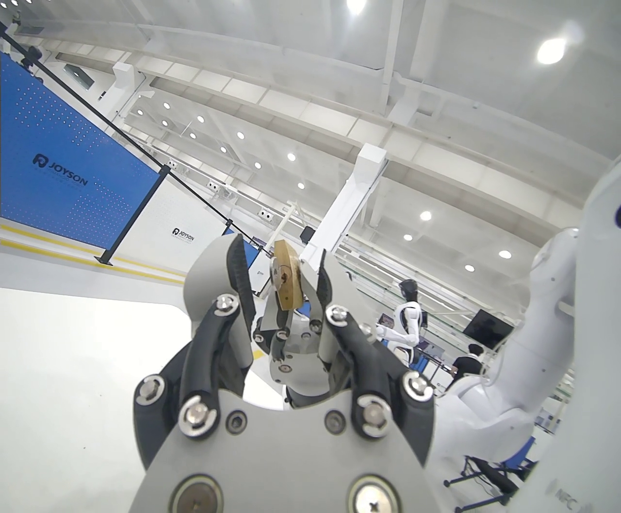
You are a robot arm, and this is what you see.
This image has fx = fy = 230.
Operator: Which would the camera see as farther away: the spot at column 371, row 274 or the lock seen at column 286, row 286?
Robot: spot at column 371, row 274
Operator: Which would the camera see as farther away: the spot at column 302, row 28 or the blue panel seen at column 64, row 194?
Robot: spot at column 302, row 28
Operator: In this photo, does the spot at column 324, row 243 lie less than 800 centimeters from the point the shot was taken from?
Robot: yes
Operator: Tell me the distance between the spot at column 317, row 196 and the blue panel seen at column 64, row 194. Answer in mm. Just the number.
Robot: 6281
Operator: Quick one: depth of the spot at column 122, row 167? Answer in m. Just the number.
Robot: 1.887
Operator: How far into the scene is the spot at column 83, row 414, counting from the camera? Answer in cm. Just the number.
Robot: 26.6
